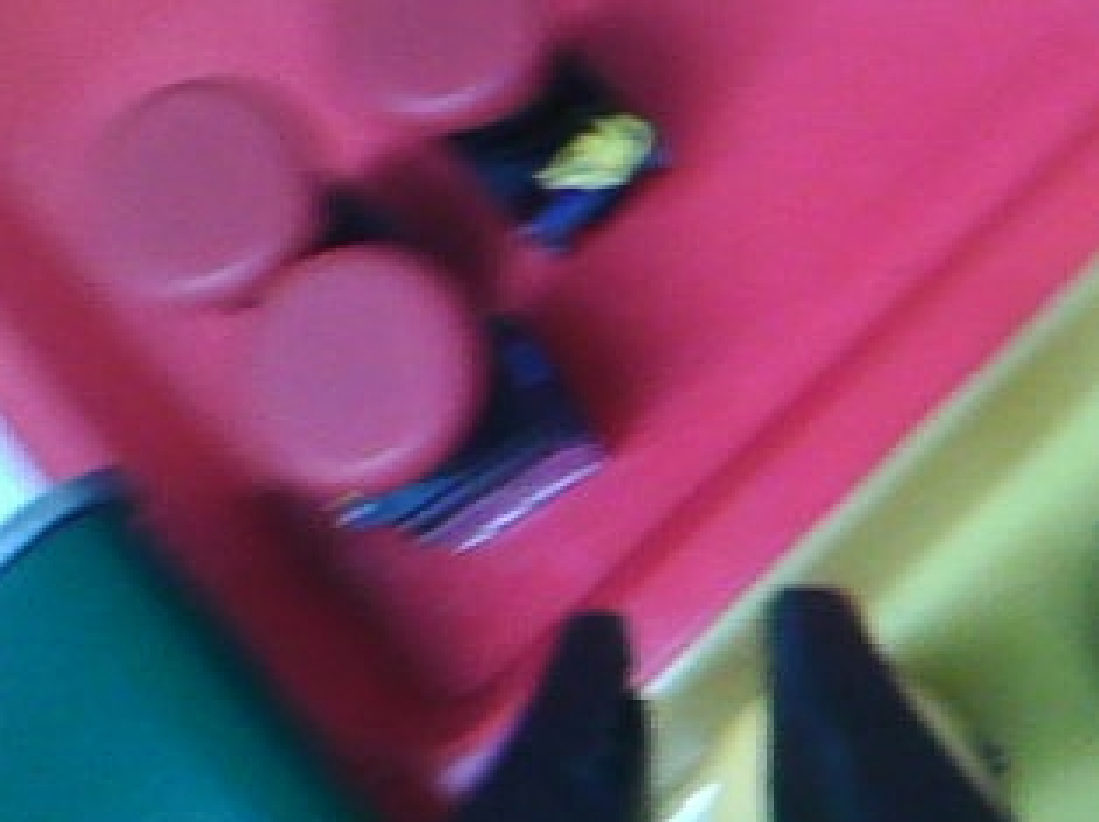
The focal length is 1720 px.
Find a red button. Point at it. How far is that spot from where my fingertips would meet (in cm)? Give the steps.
Where the fingertips would meet: pixel (733, 740), depth: about 11.7 cm
Red button: pixel (369, 362), depth: about 25.3 cm
Forward = object depth - fingertip depth = 25.3 - 11.7 = 13.6 cm
Right of the fingertips: about -5.0 cm
Down from the fingertips: about -1.8 cm
Straight-line distance = sqrt(forward^2 + right^2 + down^2) = sqrt(13.6^2 + (-5.0)^2 + (-1.8)^2) = 14.6 cm
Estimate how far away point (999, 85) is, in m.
0.328
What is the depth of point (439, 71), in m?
0.265
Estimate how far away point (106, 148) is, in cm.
27.1
